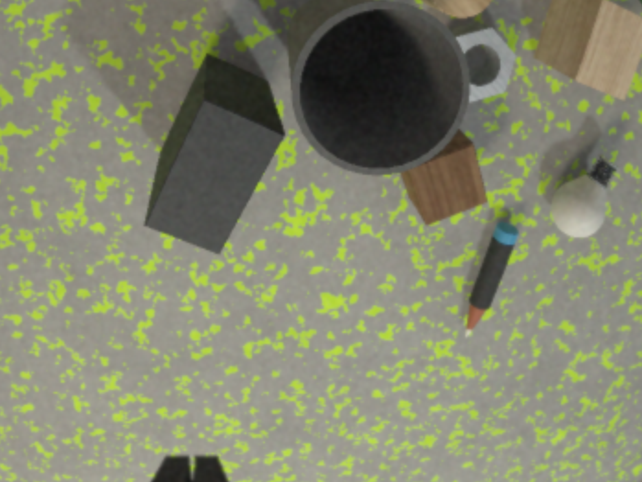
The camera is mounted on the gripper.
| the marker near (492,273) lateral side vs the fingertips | right |
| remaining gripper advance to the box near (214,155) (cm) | 15.7 |
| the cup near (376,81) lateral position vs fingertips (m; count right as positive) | +0.079 |
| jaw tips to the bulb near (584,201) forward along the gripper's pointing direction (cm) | 22.3 |
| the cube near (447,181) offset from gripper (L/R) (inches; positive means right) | +4.9 |
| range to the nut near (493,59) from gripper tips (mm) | 287 |
